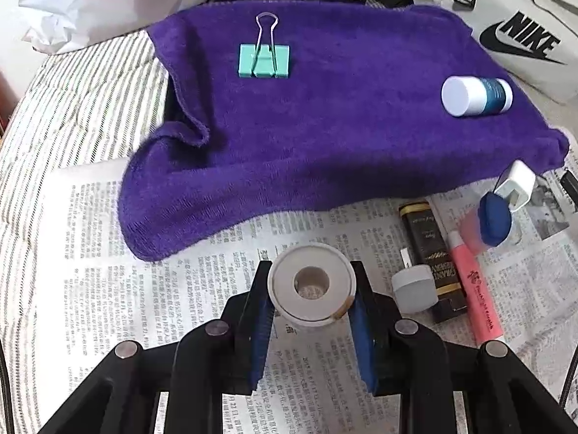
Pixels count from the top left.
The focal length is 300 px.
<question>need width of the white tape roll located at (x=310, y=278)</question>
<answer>That'd be about 30 millimetres.</answer>
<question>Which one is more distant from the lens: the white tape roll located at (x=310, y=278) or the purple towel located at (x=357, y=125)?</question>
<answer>The purple towel is deeper.</answer>
